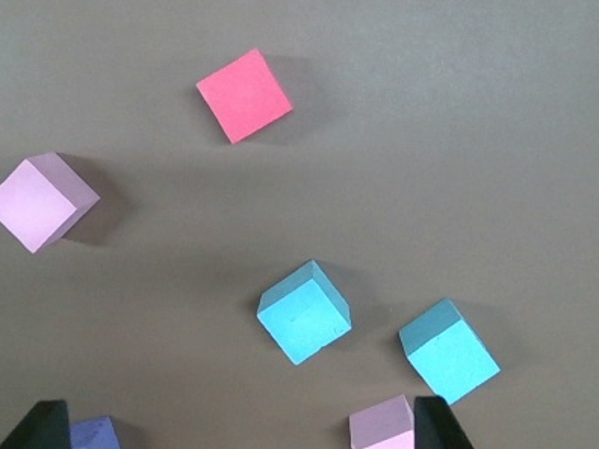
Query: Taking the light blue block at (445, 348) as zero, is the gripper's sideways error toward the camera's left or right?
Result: Left.
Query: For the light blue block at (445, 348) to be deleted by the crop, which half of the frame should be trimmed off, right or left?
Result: Right.
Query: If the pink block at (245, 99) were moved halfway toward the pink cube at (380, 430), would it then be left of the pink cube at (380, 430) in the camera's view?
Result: Yes.
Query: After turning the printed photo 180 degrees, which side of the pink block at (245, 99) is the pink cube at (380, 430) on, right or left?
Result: Left.
